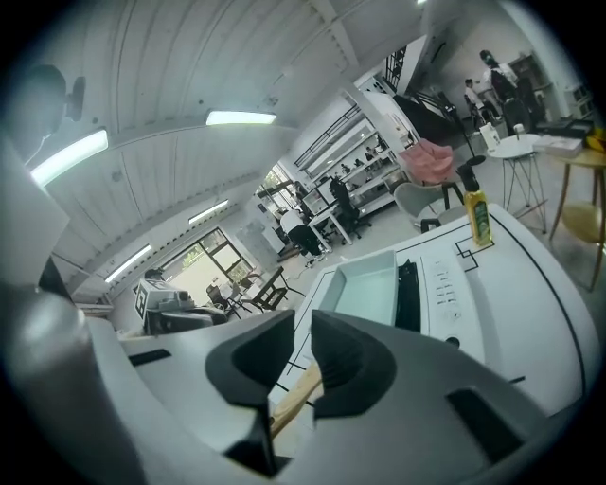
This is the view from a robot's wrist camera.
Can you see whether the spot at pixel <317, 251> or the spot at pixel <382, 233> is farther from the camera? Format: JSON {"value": "spot at pixel <317, 251>"}
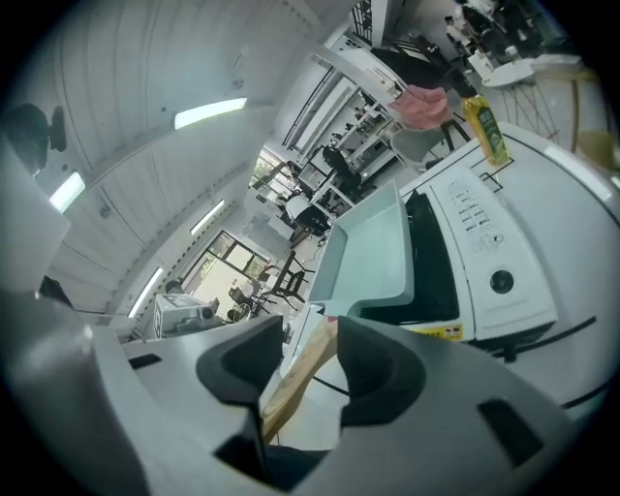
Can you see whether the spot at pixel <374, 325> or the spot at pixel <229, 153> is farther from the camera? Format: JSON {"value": "spot at pixel <229, 153>"}
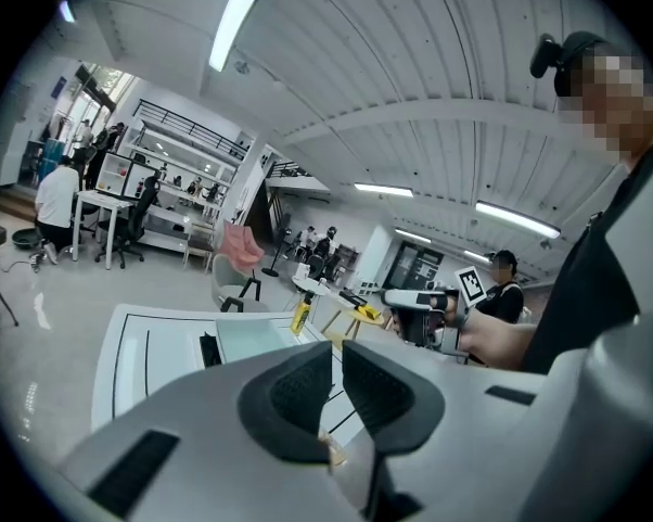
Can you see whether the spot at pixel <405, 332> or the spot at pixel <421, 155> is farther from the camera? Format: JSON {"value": "spot at pixel <421, 155>"}
